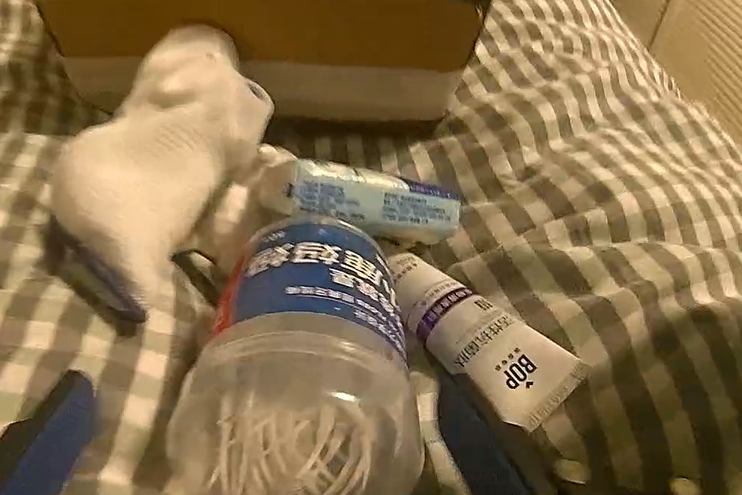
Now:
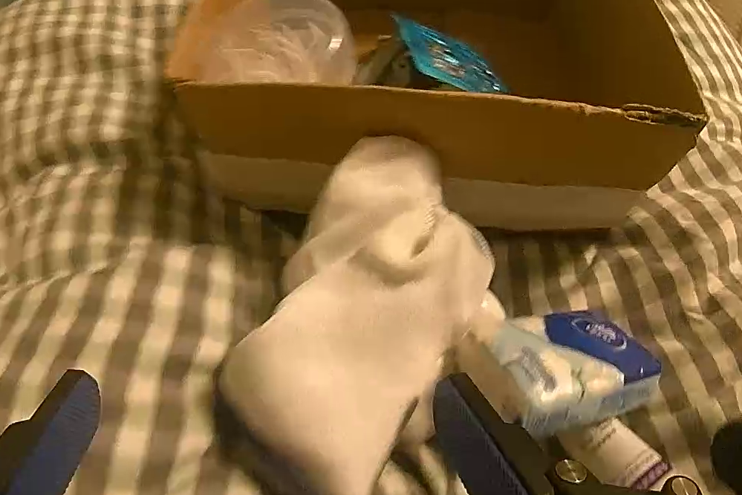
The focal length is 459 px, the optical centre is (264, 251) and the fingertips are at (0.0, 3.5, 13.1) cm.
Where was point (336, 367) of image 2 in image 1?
[124, 169]
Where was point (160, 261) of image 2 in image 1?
[25, 141]
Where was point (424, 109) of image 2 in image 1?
[222, 0]
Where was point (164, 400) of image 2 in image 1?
[10, 227]
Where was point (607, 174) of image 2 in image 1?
[401, 54]
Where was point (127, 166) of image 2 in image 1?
[12, 86]
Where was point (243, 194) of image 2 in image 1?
[95, 95]
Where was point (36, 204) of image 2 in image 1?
out of view
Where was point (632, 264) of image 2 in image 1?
[448, 146]
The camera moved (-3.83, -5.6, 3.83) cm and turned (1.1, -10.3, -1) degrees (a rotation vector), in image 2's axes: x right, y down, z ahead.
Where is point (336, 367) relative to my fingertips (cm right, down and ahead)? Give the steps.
In image 1: (124, 169)
Lens distortion: small
With the camera's turn undone = (124, 169) rotated by (-1.1, 10.3, 1) degrees = (212, 179)
Parallax in y = 179 − 367 = -188 px
Pixels from centre = 179 − 251 = -72 px
Depth = (focal length × move down − pixels from centre × move ahead) / parallax = (459 × (-5.6) − (-72) × 3.83) / (-188) = (-2570.4 − (-275.76)) / (-188) = -2294.64 / (-188) = 12.2 cm
Right of the camera = (x − centre x) × depth / focal length = (336 − 264) × 12.2 / 459 = 1.9 cm
Down from the camera = (y − centre y) × depth / focal length = (367 − 251) × 12.2 / 459 = 3.1 cm
Offset = (right, down, depth) − fingertips = (1.9, 3.1, 12.2) − (0.0, 3.5, 13.1) = (1.9, -0.4, -0.9) cm
Would closing now pinch that exact spot? yes
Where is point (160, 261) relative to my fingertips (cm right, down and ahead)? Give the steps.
In image 1: (25, 141)
Lens distortion: too large to triangulate
Depth by eye ≈ 17.8 cm
Right of the camera = (x − centre x) × depth / focal length = (160 − 264) × 17.8 / 459 = -4.0 cm
Down from the camera = (y − centre y) × depth / focal length = (261 − 251) × 17.8 / 459 = 0.4 cm
Offset = (right, down, depth) − fingertips = (-4.0, 0.4, 17.8) − (0.0, 3.5, 13.1) = (-4.0, -3.1, 4.7) cm
Would closing now pinch that exact spot? no
